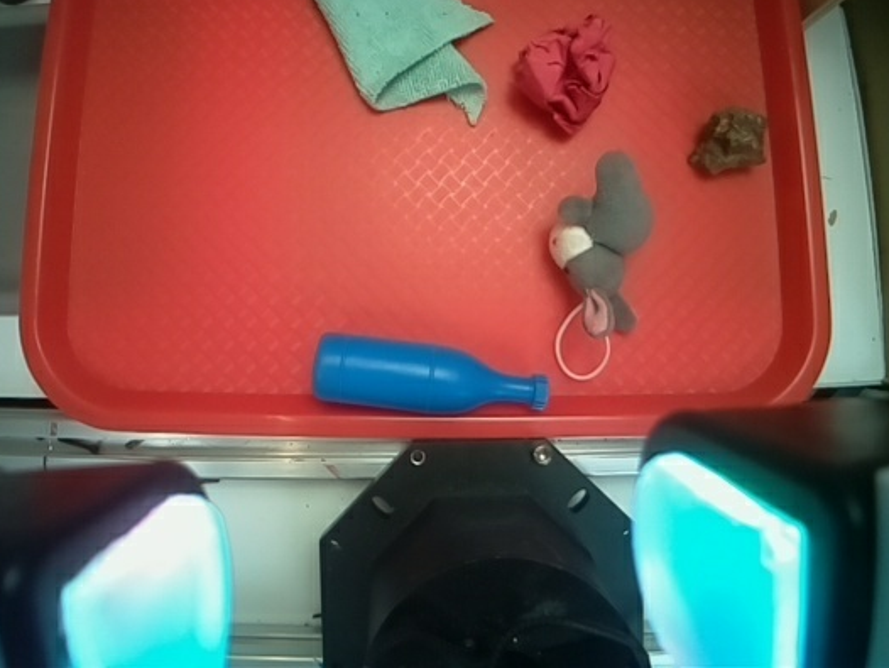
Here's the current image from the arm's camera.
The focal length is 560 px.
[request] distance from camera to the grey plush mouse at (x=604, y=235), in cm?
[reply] 27.0 centimetres
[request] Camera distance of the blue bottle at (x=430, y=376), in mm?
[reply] 264 millimetres
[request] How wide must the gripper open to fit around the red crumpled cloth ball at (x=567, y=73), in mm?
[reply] 51 millimetres
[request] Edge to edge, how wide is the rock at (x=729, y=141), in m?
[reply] 0.034 metres
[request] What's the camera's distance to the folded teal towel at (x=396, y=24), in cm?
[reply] 30.2 centimetres
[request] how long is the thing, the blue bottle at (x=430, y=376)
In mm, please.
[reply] 114 millimetres
